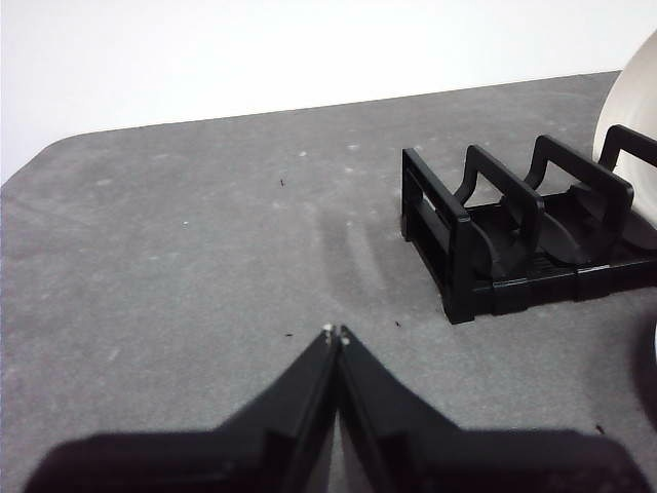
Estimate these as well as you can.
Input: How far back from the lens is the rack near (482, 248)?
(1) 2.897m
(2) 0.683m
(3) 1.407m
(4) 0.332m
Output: (4)
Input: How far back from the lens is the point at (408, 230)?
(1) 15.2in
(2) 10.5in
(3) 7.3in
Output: (1)
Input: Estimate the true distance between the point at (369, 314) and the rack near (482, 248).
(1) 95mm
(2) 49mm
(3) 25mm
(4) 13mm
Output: (1)
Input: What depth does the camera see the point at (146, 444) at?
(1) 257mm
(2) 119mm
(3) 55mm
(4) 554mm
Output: (3)
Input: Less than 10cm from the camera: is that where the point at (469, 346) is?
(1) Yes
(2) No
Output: (2)
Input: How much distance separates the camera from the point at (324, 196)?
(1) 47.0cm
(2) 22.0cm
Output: (1)
